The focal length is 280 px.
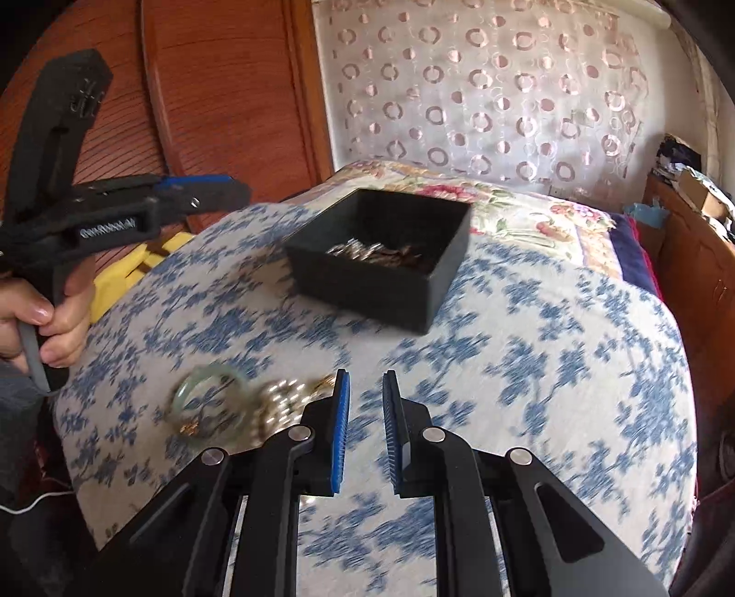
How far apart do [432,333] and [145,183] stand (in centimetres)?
23.5

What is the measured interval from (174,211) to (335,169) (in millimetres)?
2448

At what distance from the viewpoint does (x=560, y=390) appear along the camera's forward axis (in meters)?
0.157

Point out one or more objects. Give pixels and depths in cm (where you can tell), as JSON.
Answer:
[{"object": "pale green jade bangle", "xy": [209, 404]}, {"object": "pearl bead bracelet", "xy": [280, 400]}, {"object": "black square box", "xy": [368, 290], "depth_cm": 20.4}, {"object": "blue-flowered cloth", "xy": [551, 345], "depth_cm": 18.5}]

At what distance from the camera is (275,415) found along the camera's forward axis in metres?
0.170

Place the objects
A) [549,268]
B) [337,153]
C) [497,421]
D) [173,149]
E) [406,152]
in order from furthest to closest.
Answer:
[337,153] → [406,152] → [173,149] → [549,268] → [497,421]

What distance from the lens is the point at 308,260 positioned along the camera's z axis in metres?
0.215

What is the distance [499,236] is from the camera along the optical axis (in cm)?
81.9

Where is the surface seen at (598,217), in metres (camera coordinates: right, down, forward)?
(1.030, -0.409, 0.888)

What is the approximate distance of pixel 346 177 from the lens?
1.233 m

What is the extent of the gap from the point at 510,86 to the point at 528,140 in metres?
0.396

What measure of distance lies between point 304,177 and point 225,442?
134.7cm

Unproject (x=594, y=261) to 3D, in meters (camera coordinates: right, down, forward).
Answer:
(0.748, -0.158, 0.694)

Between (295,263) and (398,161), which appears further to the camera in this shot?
(398,161)

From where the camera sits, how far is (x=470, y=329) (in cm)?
20.8

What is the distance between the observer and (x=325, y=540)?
11.3cm

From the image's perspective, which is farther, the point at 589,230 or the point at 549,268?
the point at 589,230

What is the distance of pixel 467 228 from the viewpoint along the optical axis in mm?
237
